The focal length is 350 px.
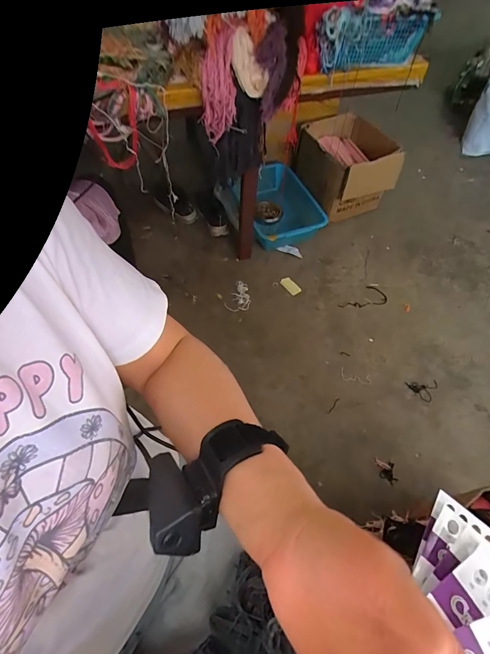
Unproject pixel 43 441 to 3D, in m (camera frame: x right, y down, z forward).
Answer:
(-0.111, 0.063, 0.194)

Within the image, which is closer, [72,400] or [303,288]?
[72,400]

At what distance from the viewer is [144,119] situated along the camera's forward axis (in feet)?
2.896

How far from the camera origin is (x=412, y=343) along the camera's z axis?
4.115 feet

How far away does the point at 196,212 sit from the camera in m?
1.572

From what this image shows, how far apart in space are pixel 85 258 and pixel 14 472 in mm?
133

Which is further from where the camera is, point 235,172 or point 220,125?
point 235,172

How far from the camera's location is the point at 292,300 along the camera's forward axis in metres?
1.354

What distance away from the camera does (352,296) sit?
1360 millimetres

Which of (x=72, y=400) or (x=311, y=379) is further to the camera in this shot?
(x=311, y=379)

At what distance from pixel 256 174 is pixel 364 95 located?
37.1 cm

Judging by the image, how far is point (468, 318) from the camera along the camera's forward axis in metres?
1.344

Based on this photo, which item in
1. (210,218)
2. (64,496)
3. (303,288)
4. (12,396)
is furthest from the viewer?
(210,218)

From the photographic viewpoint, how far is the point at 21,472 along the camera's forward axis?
19.1 centimetres

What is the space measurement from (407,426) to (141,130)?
44.73 inches

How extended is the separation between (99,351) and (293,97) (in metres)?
0.921

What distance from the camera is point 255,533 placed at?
0.671 ft

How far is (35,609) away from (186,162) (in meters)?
1.639

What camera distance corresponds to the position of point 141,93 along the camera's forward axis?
0.838m

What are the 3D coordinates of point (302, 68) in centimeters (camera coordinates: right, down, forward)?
(14.8, -67.1, 91.4)

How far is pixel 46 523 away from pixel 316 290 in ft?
4.134

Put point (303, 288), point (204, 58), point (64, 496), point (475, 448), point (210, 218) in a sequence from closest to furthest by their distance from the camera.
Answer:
point (64, 496) → point (204, 58) → point (475, 448) → point (303, 288) → point (210, 218)

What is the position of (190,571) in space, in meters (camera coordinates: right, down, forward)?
(-0.062, 0.279, 0.403)
